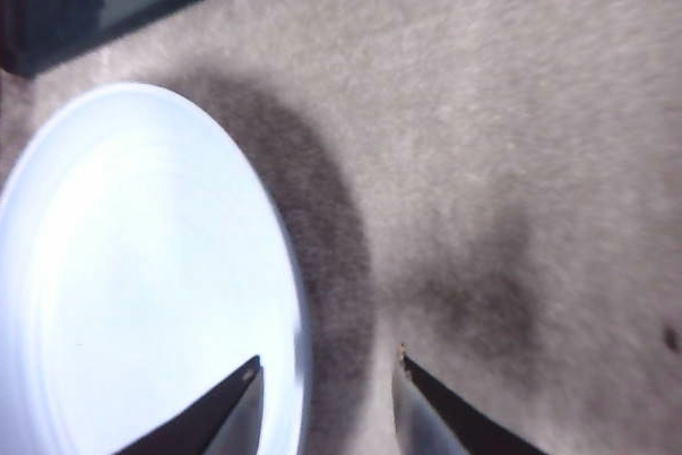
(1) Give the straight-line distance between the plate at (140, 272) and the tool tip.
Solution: approximately 125 mm
